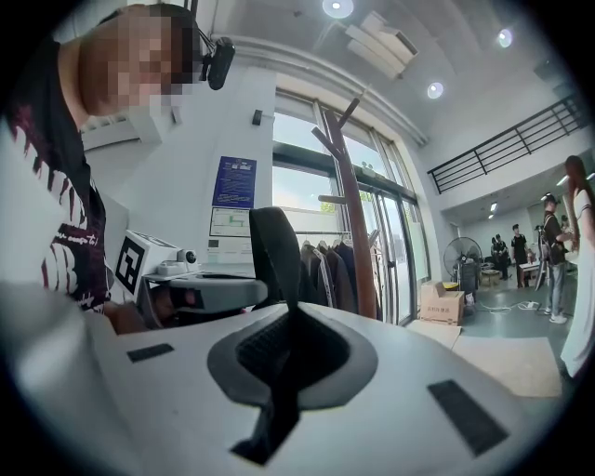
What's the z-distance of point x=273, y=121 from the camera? Close to 1252 millimeters.
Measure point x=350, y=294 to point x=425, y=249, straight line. Somewhere around 3158 millimeters.
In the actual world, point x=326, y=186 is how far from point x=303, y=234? Roughly 1035 millimeters.
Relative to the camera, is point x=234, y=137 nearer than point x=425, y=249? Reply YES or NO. YES
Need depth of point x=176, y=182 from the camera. The camera is 823 millimeters from point x=176, y=182.
